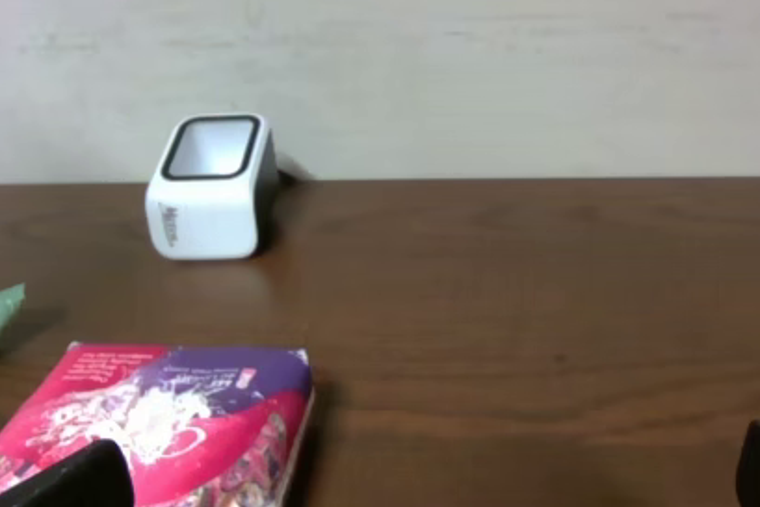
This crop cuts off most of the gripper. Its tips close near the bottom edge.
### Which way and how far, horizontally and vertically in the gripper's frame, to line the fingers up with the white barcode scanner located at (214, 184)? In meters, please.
0.165 to the left, 0.066 down

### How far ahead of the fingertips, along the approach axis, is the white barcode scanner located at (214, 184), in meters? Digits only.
0.381

